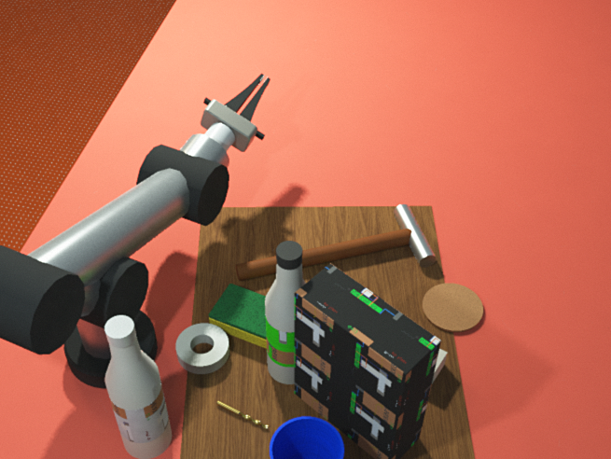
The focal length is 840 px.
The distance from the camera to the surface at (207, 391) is 109.2 cm.
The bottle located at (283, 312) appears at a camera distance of 99.6 cm.
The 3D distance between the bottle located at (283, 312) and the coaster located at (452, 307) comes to 30.4 cm.
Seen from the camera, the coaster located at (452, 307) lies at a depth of 118.7 cm.
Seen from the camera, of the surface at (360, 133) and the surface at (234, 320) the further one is the surface at (360, 133).
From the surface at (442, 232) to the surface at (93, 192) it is 55.7 cm.
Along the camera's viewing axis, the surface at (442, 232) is 129.4 cm out.
